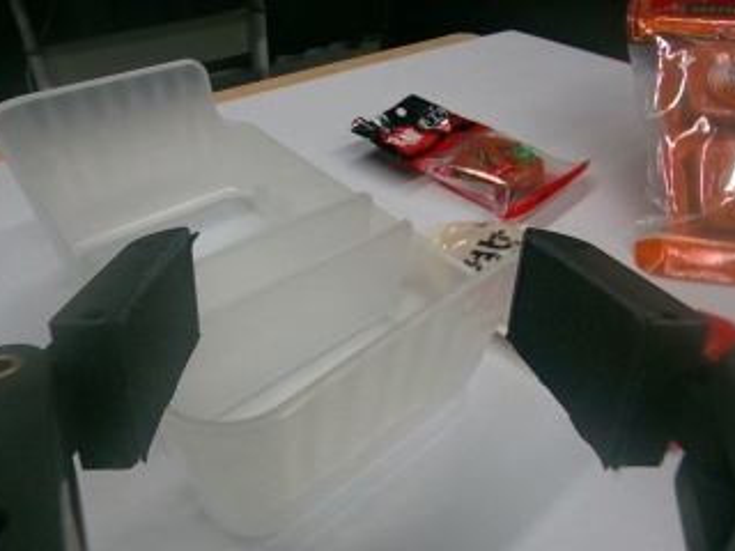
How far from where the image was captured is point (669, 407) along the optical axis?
0.265 feet

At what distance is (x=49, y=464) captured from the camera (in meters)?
0.050

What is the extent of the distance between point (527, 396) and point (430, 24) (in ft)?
4.618

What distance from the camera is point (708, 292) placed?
11.79 inches

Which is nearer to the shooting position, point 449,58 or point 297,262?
point 297,262

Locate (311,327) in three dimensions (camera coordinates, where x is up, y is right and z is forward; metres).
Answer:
(-0.023, -0.025, 0.220)

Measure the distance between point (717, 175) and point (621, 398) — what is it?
308mm

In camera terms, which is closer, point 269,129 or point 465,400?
point 465,400

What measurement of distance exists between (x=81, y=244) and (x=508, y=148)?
0.972 ft

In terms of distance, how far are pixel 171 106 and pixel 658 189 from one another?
310 millimetres

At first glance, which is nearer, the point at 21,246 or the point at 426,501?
the point at 426,501

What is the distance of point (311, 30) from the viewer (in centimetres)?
244.6

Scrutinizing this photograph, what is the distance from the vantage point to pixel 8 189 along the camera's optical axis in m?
0.340

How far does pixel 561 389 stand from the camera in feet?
0.319

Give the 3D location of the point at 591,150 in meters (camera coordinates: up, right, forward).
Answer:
(0.103, 0.183, 0.427)

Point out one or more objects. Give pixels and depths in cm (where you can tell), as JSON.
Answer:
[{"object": "clear ribbed plastic container", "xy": [297, 334]}, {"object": "small red-and-black packet", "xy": [476, 148], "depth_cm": 37.1}]

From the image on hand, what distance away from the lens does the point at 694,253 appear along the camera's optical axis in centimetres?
30.5

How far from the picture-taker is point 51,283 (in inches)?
10.62
